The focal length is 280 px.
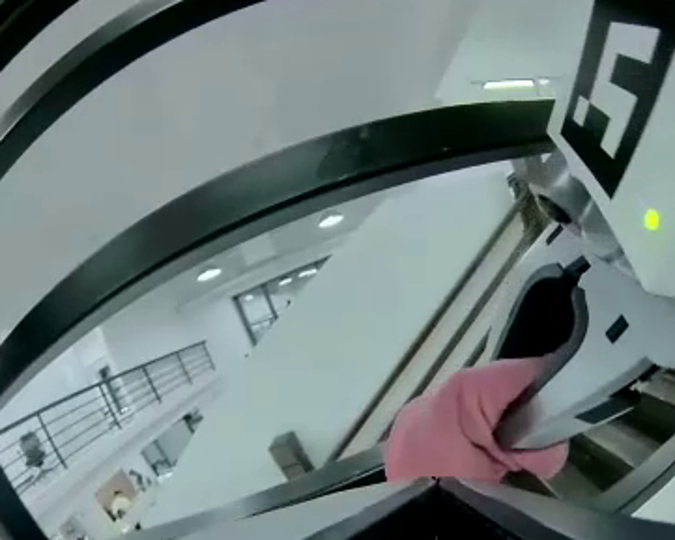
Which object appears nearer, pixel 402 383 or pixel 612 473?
pixel 612 473

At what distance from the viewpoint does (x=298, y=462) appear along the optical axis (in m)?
1.56

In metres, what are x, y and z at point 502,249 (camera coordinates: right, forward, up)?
(1.021, 1.627, 0.175)

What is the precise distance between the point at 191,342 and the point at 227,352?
102.7cm

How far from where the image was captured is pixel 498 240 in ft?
5.34

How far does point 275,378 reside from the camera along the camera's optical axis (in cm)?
174.8

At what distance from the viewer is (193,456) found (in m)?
1.77

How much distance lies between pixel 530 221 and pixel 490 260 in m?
0.40

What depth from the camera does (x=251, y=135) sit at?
177.65 inches

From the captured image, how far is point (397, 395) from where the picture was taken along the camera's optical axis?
1.62 metres

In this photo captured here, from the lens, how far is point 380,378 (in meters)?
1.65

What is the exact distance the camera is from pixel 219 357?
8.32m

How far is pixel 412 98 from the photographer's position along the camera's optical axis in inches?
116.03

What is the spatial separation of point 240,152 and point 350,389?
14.658 feet

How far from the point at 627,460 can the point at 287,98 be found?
4.79m

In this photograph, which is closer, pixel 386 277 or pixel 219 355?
pixel 386 277

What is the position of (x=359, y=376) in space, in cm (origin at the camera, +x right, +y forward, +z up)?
(11.5, 167.6, -64.7)

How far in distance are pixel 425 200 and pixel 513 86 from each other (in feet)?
8.74

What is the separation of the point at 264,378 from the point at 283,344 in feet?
0.82

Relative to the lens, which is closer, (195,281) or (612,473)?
(612,473)

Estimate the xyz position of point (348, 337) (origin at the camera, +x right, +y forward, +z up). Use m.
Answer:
(0.057, 1.713, -0.402)

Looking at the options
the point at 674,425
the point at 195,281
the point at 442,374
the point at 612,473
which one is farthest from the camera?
the point at 195,281

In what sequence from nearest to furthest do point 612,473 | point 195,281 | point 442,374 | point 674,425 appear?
point 674,425 < point 612,473 < point 442,374 < point 195,281
